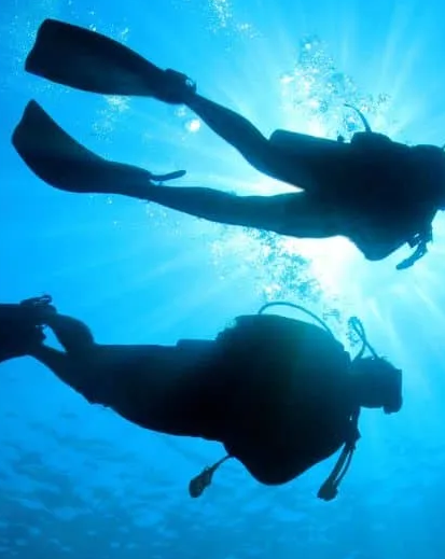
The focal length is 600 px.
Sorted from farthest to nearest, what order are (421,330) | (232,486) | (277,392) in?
(232,486) → (421,330) → (277,392)

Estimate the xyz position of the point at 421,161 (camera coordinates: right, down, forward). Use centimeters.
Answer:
(111, -65, 335)

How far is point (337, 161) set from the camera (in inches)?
131

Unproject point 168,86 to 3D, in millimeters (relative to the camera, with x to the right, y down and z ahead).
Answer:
(-294, -1052, 3334)

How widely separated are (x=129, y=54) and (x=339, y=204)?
55.9 inches

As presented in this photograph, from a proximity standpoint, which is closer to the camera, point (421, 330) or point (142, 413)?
point (142, 413)

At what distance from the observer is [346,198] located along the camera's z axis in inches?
134

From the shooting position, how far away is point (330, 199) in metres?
3.43

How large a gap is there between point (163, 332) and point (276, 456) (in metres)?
11.8

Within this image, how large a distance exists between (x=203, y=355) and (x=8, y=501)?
2718cm

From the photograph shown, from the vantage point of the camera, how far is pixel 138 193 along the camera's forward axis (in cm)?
347

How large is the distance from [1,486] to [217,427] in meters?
25.5

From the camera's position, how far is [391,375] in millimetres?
3591

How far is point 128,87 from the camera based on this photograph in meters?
3.39

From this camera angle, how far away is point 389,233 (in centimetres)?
347

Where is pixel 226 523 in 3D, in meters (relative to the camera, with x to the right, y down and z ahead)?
(0.21, 11.52, 27.63)

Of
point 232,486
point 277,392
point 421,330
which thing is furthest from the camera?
point 232,486

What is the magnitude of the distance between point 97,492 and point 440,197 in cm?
2516

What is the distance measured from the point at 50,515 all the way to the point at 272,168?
2820 centimetres

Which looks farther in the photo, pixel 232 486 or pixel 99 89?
pixel 232 486

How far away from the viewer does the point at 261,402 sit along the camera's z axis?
336 centimetres

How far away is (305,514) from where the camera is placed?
26.7 metres

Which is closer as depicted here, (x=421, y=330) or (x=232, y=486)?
(x=421, y=330)
